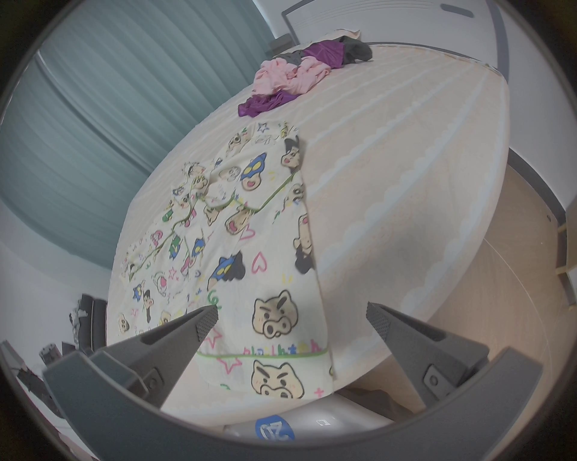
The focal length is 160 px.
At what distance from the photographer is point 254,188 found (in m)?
0.20

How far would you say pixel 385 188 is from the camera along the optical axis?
0.463 ft

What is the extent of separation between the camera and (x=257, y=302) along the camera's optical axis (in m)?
0.14

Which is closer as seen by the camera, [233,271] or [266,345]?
[266,345]

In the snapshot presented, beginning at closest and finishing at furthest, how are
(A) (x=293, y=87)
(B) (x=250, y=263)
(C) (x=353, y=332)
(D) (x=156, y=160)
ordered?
(C) (x=353, y=332) → (B) (x=250, y=263) → (A) (x=293, y=87) → (D) (x=156, y=160)

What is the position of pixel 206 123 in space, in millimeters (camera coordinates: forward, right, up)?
(728, -475, 622)

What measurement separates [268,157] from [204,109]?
1.52 metres

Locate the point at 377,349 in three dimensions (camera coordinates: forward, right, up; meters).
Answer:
(0.087, 0.066, -0.087)

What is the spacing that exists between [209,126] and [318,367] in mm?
922

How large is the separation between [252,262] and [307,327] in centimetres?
8.2

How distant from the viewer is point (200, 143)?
21.12 inches

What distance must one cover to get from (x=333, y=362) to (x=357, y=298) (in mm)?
53

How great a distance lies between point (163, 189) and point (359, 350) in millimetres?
711

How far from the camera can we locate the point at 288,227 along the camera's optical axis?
0.16m

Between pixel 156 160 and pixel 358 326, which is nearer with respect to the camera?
pixel 358 326

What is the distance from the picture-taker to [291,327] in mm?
115

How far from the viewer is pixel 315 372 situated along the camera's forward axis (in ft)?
0.30

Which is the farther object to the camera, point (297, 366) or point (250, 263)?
point (250, 263)

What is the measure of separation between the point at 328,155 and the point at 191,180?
0.34 metres

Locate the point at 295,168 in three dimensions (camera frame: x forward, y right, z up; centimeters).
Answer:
(20.1, 1.0, 8.4)

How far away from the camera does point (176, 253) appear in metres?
0.24

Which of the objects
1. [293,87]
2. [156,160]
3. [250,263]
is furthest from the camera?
[156,160]

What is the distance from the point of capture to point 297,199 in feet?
0.55
